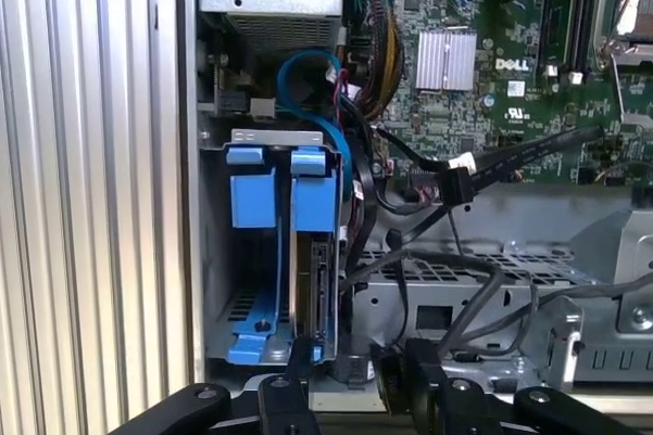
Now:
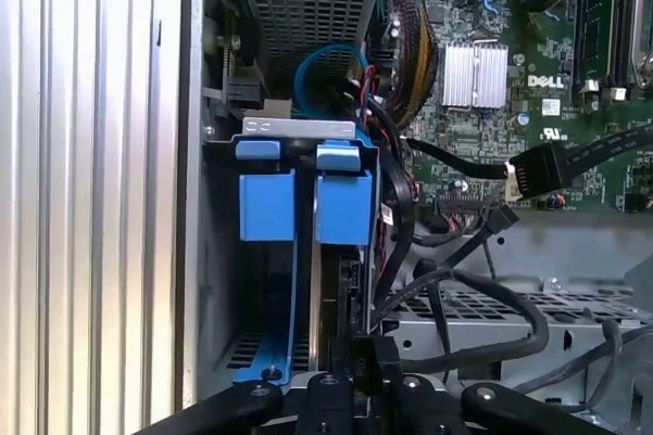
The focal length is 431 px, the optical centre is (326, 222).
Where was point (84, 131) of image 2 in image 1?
[94, 112]
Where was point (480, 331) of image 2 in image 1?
[437, 291]
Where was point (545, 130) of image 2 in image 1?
[510, 110]
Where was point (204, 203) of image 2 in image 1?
[203, 198]
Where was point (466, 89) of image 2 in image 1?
[437, 74]
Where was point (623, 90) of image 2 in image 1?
[580, 75]
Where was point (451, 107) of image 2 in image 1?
[423, 90]
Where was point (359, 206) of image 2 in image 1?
[325, 201]
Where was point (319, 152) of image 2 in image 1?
[293, 158]
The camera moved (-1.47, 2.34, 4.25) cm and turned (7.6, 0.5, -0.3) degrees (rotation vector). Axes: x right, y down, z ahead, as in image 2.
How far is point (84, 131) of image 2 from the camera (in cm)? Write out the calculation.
In image 1: (94, 112)
Lens distortion: small
Corrected for the turn = (94, 112) rotated by (-7.6, -0.5, 0.3) degrees = (95, 170)
Disparity in y = 170 - 131 = 39 px
Pixels from centre = 170 - 222 = -52 px
Depth = (focal length * move down - pixels from centre * move ahead) / disparity = (431 * 2.34 - (-52) * 4.25) / 39 = (1008.54 - (-221)) / 39 = 1229.54 / 39 = 31.5 cm
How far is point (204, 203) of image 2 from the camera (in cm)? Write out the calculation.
In image 1: (203, 198)
Lens distortion: small
Corrected for the turn = (203, 198) rotated by (-7.6, -0.5, 0.3) degrees = (199, 255)
Disparity in y = 255 - 203 = 52 px
Pixels from centre = 255 - 222 = 33 px
Depth = (focal length * move down - pixels from centre * move ahead) / disparity = (431 * 2.34 - 33 * 4.25) / 52 = (1008.54 - 140.25) / 52 = 868.29 / 52 = 16.7 cm
